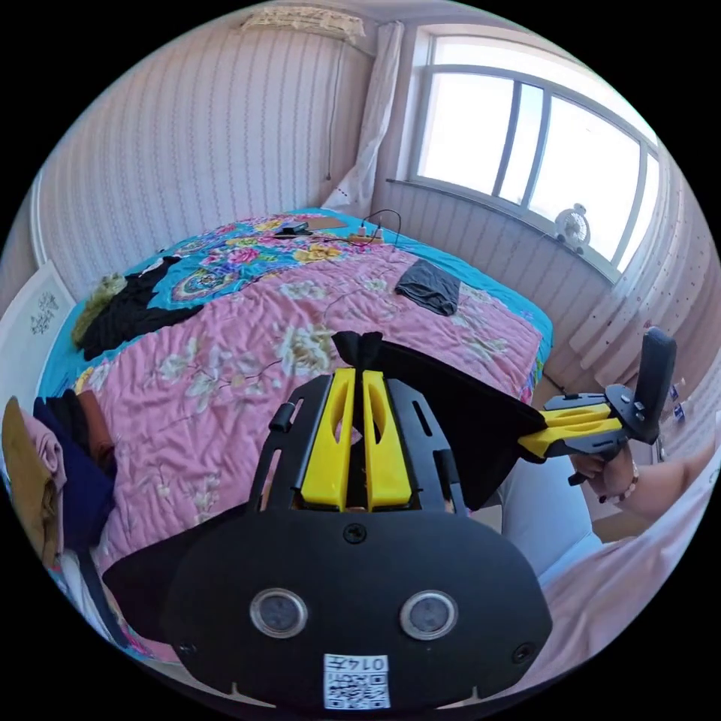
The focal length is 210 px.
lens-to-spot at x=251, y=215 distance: 1.6 meters
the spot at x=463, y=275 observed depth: 1.0 meters
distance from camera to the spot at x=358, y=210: 2.0 meters
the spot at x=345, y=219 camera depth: 1.6 meters
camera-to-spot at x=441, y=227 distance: 1.6 meters
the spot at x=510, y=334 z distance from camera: 0.8 meters
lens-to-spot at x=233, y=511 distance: 0.3 meters
